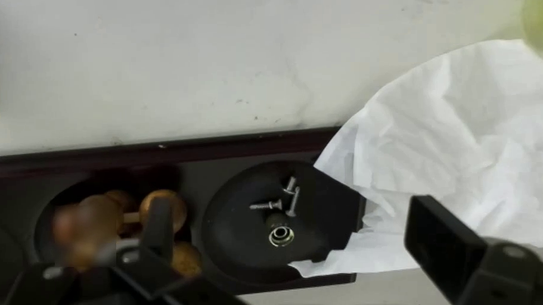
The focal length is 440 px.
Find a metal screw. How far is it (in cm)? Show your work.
Position in the image: (272, 205)
Endpoints: (253, 209), (282, 204)
Size in pixels = sqrt((282 - 253)**2 + (209 - 204)**2) = 29 px
True size ~ 1.7 cm
Distance = focal length * true size / size in pixels = 440 * 1.7 / 29 = 25.8 cm
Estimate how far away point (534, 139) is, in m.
0.231
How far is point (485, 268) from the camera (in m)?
0.103
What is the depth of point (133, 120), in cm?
23.1
